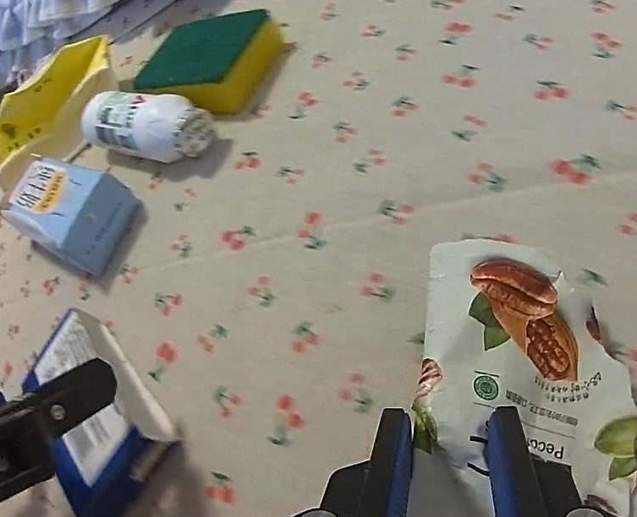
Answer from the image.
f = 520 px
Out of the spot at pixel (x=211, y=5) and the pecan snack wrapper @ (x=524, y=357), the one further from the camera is the spot at pixel (x=211, y=5).
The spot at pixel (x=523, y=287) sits 130 millimeters from the camera.
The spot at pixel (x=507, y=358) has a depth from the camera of 120 millimeters.
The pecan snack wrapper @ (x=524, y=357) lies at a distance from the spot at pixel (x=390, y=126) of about 142 millimeters.
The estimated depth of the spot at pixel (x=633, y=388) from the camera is 138 millimeters.
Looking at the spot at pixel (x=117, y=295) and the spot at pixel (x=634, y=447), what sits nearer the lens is the spot at pixel (x=634, y=447).
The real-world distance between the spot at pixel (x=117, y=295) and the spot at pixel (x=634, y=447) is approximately 251 millimeters.
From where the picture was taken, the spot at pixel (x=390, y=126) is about 233 millimeters away.
